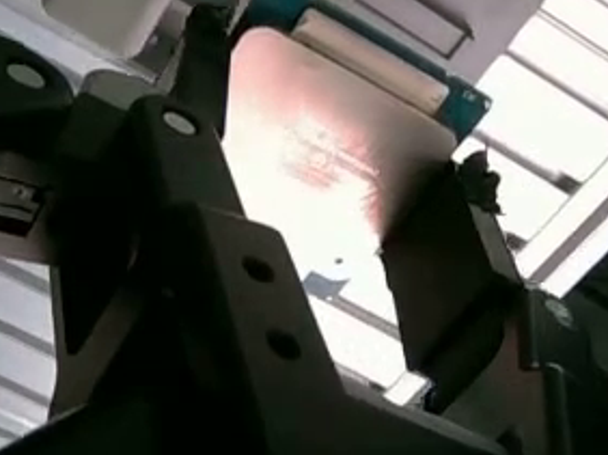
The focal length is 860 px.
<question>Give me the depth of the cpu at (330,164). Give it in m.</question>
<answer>0.147 metres</answer>
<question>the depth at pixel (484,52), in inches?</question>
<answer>14.6 inches</answer>
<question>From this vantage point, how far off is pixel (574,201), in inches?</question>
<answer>16.5 inches</answer>
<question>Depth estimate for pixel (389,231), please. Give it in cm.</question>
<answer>15.4 centimetres</answer>
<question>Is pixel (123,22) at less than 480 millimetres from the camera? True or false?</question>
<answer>true</answer>
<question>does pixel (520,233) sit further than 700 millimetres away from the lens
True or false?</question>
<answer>false</answer>
